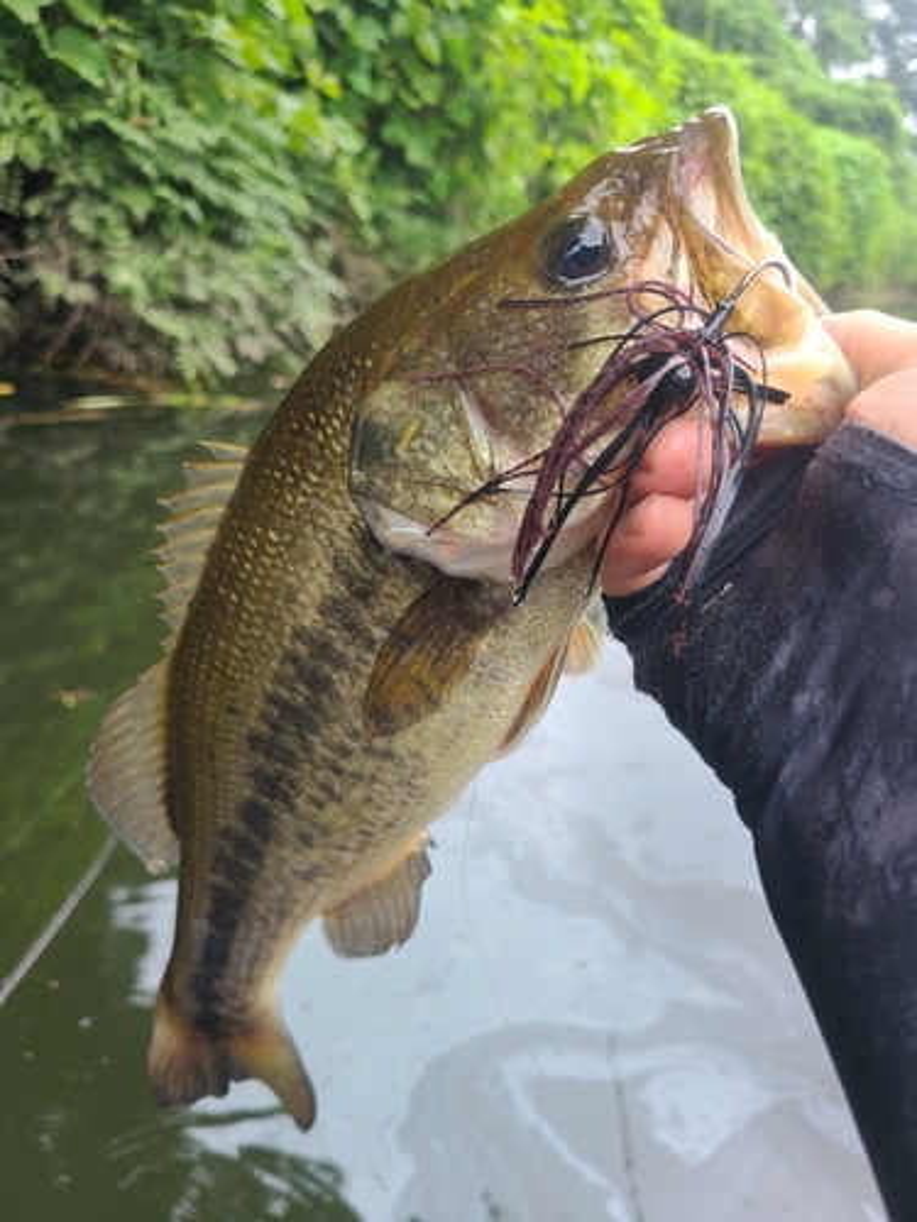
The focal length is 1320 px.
**Question:** Along whichever side is longest, how long is the fishing lure? (in cm) Return JSON.
**Answer:** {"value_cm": 9.6}

**Question:** Determine the physical width of the fish. (in cm) Return JSON.
**Answer:** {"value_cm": 11.3}

**Question:** How far from the fishing lure located at <651, 397> is the fish located at <397, 592>? (in cm) Return JSON.
**Answer:** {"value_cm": 8.8}

**Question:** Depth-wise, which is further back, the fishing lure or the fish? Return JSON.
**Answer:** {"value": "fish"}

